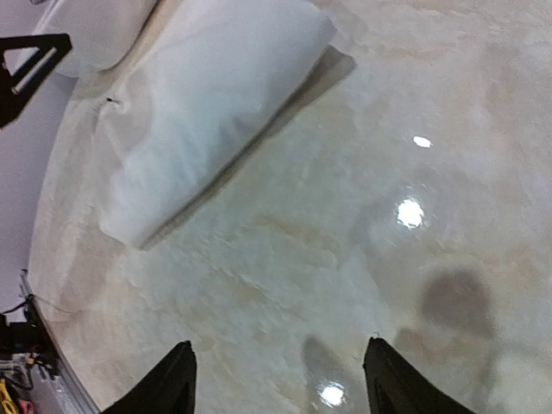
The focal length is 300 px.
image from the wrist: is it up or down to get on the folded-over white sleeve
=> up
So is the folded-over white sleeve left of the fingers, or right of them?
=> left
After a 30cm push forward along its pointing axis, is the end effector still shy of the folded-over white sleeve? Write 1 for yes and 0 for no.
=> 0
